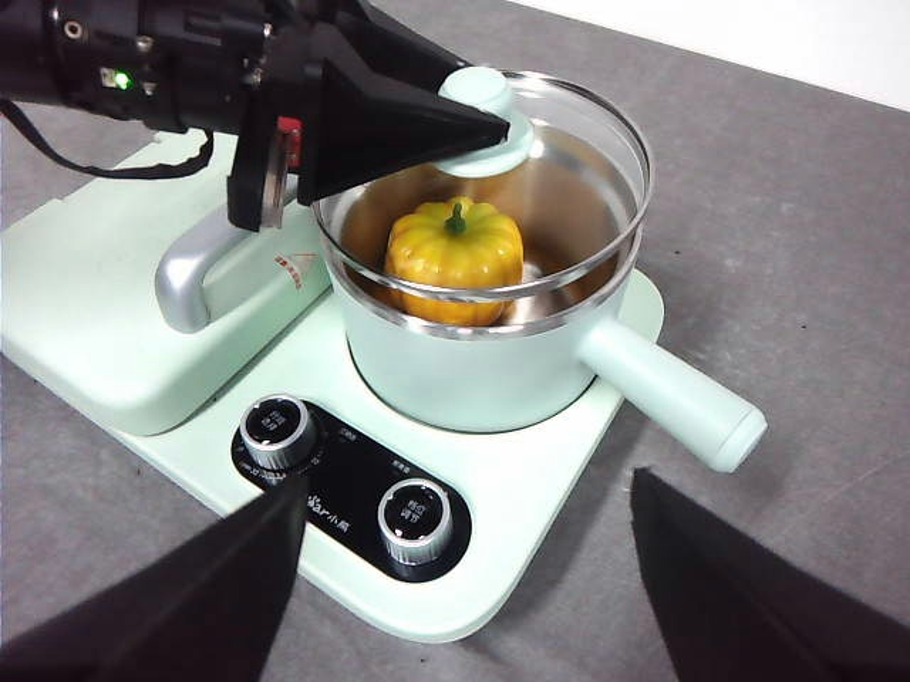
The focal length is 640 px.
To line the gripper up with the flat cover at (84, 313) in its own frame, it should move 20.4cm to the left and 3.9cm down.
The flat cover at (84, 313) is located 30.3cm from the end effector's fingertips.
